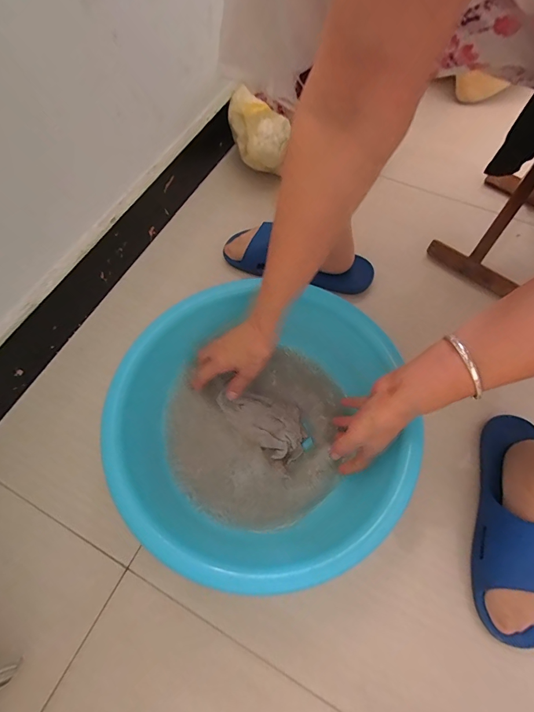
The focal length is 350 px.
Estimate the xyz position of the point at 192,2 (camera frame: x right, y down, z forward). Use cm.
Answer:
(-11.4, -54.3, 54.3)

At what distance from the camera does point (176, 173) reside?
63.9 centimetres

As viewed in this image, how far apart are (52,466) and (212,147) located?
641 millimetres

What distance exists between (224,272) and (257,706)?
1.993ft

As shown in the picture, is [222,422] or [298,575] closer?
[298,575]

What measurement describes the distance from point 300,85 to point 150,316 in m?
0.42

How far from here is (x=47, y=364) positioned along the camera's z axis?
0.55m

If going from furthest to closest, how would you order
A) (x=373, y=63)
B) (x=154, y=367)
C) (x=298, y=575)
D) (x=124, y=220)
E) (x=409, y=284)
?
(x=409, y=284)
(x=124, y=220)
(x=154, y=367)
(x=298, y=575)
(x=373, y=63)

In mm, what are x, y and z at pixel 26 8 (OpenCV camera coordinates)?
(-229, -331, 337)

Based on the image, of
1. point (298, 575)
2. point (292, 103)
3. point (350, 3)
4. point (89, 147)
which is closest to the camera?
point (350, 3)

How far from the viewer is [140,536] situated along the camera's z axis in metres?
0.36

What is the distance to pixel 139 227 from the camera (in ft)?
1.99

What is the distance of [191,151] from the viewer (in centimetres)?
65.3

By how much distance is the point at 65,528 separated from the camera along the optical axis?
46.4 centimetres

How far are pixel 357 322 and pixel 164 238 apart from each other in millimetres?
395

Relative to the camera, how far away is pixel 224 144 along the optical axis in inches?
28.83

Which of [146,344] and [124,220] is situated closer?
[146,344]

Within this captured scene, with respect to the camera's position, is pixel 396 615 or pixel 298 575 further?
pixel 396 615

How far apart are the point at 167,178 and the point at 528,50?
1.690ft

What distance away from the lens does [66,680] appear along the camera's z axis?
388mm

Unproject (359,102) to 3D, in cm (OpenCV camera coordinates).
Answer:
(6.5, -17.8, 24.9)

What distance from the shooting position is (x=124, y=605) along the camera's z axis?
418 millimetres

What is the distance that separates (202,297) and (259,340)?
0.358ft
